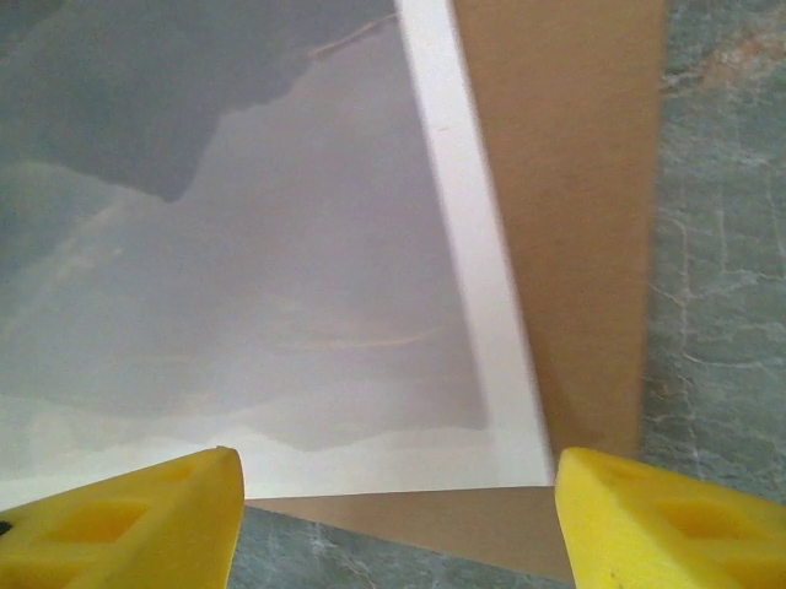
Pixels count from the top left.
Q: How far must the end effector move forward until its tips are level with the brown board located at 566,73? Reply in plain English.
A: In the pointing direction, the distance still to close between the jaws and the brown board located at 566,73 is 5.2 centimetres.
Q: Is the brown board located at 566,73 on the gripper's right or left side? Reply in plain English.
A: To grasp the brown board located at 566,73, the jaws have to slide right.
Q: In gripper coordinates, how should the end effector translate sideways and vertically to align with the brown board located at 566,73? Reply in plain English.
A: The sideways and vertical offset from the gripper's axis to the brown board located at 566,73 is 3.8 centimetres right and 7.0 centimetres up.
